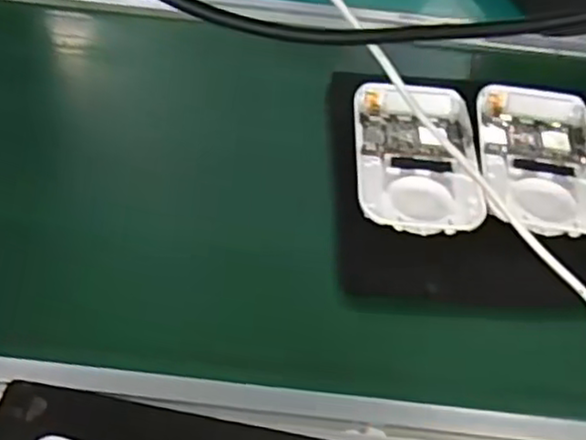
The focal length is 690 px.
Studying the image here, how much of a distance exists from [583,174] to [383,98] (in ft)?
0.577

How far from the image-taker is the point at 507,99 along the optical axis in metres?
0.612

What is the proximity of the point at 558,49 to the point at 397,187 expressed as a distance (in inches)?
11.77

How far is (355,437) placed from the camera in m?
0.424

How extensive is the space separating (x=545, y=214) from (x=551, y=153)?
0.068m

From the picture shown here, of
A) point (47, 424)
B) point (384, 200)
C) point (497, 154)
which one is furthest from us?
point (497, 154)

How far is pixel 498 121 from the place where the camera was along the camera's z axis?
59.4cm

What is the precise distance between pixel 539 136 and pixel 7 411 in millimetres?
456

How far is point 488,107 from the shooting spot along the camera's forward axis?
0.608 meters

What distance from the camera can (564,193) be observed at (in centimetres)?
54.5

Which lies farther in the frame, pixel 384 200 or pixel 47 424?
pixel 384 200

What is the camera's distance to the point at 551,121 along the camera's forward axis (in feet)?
1.958

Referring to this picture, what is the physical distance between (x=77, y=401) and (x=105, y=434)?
1.17 inches

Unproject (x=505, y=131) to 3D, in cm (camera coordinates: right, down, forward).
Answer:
(18.0, -7.4, 58.6)

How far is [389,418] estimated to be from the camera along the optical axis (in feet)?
1.473

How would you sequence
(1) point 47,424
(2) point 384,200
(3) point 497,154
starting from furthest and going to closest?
(3) point 497,154, (2) point 384,200, (1) point 47,424

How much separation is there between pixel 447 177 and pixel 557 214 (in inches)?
3.41

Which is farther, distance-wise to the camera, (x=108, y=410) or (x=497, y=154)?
(x=497, y=154)

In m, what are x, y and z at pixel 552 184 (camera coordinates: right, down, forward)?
(0.206, -0.028, 0.549)

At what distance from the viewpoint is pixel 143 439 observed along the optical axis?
389mm

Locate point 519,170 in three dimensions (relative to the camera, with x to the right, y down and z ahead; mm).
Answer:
(183, -40, 562)

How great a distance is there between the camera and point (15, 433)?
38.6 centimetres

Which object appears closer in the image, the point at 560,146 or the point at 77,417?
the point at 77,417
